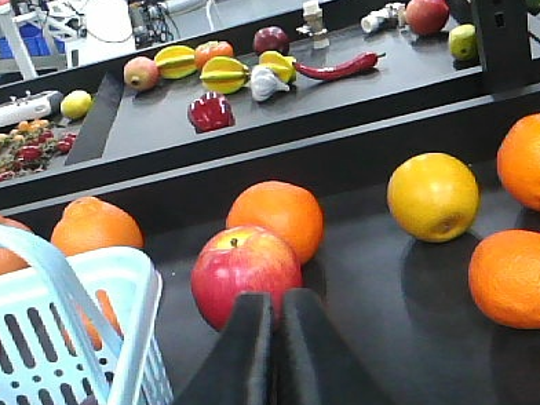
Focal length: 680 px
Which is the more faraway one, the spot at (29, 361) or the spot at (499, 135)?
The more distant is the spot at (499, 135).
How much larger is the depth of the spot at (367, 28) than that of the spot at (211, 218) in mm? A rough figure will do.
Estimated 562 mm.
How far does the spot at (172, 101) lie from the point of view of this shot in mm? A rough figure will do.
It's about 1372 mm away.
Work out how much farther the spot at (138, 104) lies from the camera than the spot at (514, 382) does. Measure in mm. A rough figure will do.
Depth difference is 955 mm.
